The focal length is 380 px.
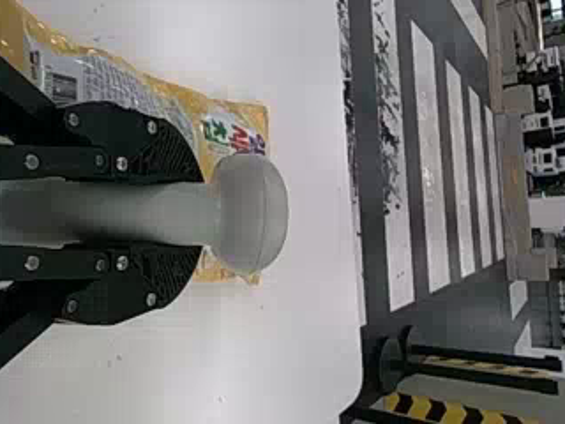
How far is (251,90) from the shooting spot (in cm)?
45.5

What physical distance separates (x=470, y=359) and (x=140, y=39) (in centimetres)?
257.9

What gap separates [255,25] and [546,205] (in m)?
8.478

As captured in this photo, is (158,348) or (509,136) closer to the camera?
(158,348)

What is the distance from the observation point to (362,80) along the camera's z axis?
231.3 centimetres

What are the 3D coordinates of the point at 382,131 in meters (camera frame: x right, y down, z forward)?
(0.658, -0.529, 2.470)

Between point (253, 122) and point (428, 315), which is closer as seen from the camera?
point (253, 122)

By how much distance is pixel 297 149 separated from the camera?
51.4cm

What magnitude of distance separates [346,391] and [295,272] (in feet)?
0.699

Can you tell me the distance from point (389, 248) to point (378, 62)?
4.072 feet

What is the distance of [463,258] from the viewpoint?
147.10 inches

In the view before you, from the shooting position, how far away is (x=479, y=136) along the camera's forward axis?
475.1cm

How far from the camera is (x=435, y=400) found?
205.8 cm

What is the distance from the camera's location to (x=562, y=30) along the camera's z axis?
11.451m

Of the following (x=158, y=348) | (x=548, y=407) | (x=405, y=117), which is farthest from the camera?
(x=405, y=117)

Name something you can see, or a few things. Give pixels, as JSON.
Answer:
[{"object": "scanner", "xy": [251, 212]}]

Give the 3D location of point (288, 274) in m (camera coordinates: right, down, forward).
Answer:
(0.009, 0.078, 0.480)

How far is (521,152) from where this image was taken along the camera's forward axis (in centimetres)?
665.8
